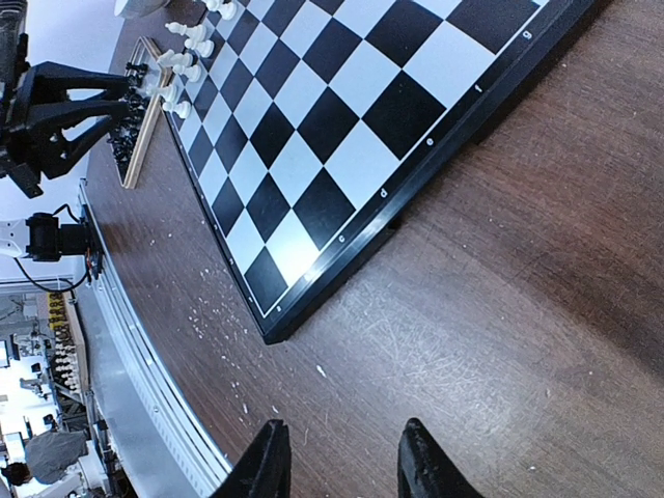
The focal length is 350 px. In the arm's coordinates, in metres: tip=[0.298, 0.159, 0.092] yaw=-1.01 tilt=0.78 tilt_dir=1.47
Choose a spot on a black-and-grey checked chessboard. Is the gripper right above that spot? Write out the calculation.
Black-and-grey checked chessboard: pixel (324, 99)
Where the gripper would land: (449, 363)
Gap right in the picture: about -0.055 m
Gap up in the picture: about 0.136 m
Picture right, in the arm's axes = (cos(yaw), sin(yaw)) = (cos(-1.01), sin(-1.01)) = (0.532, -0.847)
Picture up, in the arm's axes = (-sin(yaw), cos(yaw)) = (0.847, 0.532)
Move = gap right * picture right + gap up * picture up = -0.055 * (0.532, -0.847) + 0.136 * (0.847, 0.532) = (0.086, 0.119) m
Goal = tip + move = (0.298, 0.159) + (0.086, 0.119) = (0.384, 0.278) m
Length of the move = sqrt(0.086^2 + 0.119^2) = 0.147 m
Lined up (within 0.02 m)? 0.147 >= 0.02, so no
